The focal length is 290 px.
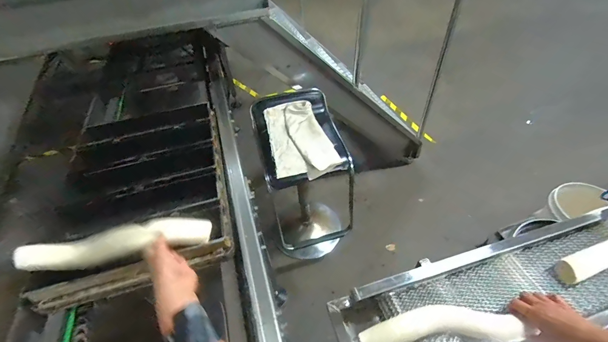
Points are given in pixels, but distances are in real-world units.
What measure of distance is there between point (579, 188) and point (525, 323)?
1.170 meters

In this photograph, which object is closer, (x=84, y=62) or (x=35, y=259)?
(x=35, y=259)

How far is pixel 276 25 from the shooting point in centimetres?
108.7

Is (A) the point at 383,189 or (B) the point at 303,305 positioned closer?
(B) the point at 303,305

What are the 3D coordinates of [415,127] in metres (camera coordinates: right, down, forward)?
(0.866, -0.337, 2.282)

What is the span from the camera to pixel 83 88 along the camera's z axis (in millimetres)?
1131

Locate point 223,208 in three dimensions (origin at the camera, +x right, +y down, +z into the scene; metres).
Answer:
(-0.184, 0.087, 0.670)

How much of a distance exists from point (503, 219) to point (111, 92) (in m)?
1.854

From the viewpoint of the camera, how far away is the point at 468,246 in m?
1.566

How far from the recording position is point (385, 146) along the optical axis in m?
1.785

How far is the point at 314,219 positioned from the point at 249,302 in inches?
43.20

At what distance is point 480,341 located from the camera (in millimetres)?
530

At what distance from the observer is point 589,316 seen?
0.571 m

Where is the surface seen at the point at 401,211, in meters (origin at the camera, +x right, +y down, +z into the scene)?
(0.596, 0.247, 1.797)

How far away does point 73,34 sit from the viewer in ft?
3.395

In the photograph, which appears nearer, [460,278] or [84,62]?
[460,278]

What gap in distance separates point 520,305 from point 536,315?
2.7 centimetres

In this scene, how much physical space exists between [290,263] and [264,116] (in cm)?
73.4

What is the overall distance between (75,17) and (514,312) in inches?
58.44

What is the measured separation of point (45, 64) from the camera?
1033 millimetres

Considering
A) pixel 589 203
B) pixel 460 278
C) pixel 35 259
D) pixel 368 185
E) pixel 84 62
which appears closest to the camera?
pixel 35 259

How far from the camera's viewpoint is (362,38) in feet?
8.281

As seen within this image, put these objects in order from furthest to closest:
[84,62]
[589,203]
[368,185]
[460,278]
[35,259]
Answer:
[368,185] → [589,203] → [84,62] → [460,278] → [35,259]
